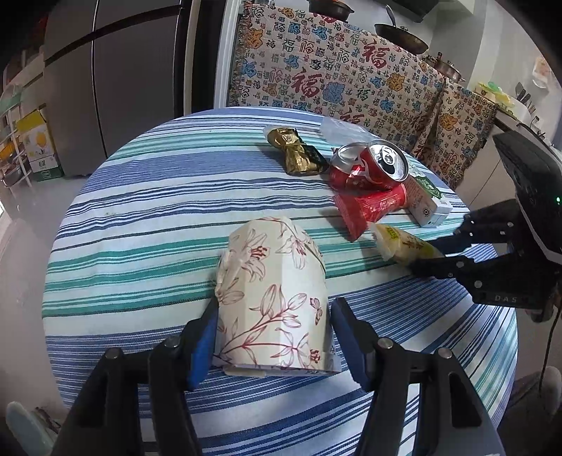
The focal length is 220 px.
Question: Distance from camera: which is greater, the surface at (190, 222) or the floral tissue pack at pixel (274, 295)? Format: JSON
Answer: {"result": "surface at (190, 222)"}

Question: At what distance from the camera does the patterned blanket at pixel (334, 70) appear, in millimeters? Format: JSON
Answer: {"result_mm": 612}

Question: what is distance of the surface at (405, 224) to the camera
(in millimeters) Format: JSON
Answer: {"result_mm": 221}

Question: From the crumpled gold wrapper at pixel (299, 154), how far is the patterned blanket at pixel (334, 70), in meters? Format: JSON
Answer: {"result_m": 0.71}

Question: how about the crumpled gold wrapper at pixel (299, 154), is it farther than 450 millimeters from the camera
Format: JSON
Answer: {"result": false}

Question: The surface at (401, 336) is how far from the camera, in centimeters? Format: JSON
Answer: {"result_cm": 13}

